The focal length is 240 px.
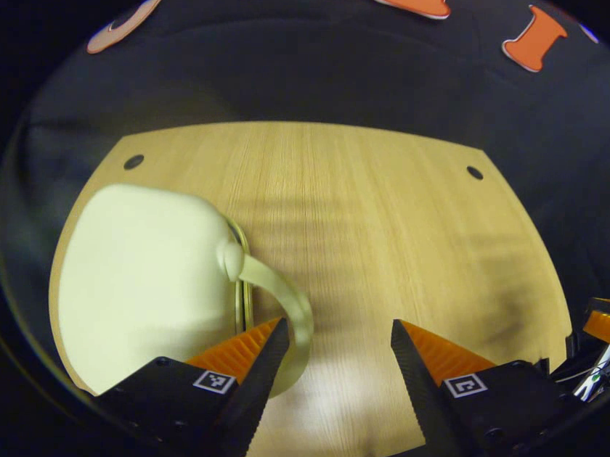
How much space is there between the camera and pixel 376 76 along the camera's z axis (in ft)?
1.031

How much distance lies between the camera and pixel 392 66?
0.290 m

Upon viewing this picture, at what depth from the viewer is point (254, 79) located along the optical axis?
0.322 meters

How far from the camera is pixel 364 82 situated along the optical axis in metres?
0.330

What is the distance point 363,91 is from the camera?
1.141 ft

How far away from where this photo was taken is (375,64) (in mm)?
291

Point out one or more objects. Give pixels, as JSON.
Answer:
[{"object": "pale cream suitcase", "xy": [144, 288]}, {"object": "curved carry handle", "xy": [303, 320]}, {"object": "wooden table", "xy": [388, 238]}]

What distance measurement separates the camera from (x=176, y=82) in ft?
1.014
